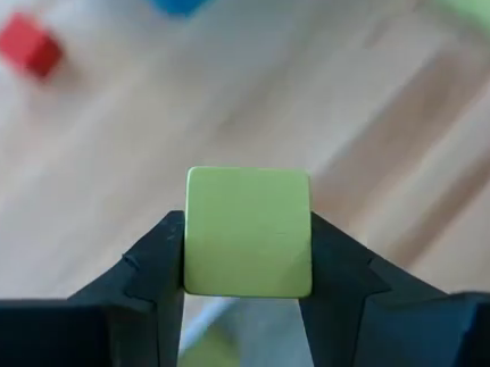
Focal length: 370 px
1. how wide the oblong yellow-green block near x=247, y=242 is?
a) 28 cm
b) 13 cm
c) 3 cm
d) 6 cm
c) 3 cm
2. Say the depth of the red cube near x=25, y=43.
a) 45 cm
b) 12 cm
c) 23 cm
d) 87 cm
c) 23 cm
3. Camera distance of the oblong yellow-green block near x=247, y=242?
a) 17 cm
b) 9 cm
c) 4 cm
b) 9 cm
